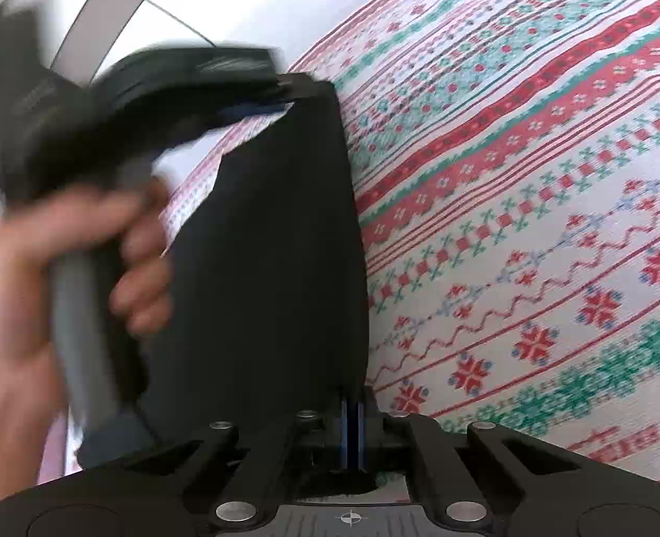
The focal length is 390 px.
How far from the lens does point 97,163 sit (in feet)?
0.452

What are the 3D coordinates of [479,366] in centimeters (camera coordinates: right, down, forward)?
(5.4, 3.5, 13.0)

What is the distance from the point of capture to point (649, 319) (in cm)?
9.3

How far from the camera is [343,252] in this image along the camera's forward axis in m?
0.199

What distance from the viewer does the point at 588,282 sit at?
4.44 inches

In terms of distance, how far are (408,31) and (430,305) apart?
24.7cm

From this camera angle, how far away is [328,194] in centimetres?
23.0

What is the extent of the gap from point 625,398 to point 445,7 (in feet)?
1.008

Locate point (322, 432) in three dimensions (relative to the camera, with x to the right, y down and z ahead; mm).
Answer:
(-2, 41, 93)

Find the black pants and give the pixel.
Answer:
[278,253]

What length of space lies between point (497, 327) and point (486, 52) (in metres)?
0.172

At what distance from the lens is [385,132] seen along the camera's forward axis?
0.232 m

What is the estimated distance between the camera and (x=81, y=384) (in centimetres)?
13.8

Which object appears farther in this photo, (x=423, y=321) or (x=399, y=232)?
(x=399, y=232)

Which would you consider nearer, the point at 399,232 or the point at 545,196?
the point at 545,196

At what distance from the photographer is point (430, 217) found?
0.580ft

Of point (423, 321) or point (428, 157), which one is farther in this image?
point (428, 157)

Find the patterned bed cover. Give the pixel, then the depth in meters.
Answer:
(589,190), 0.124 meters

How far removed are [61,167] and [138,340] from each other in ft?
0.269
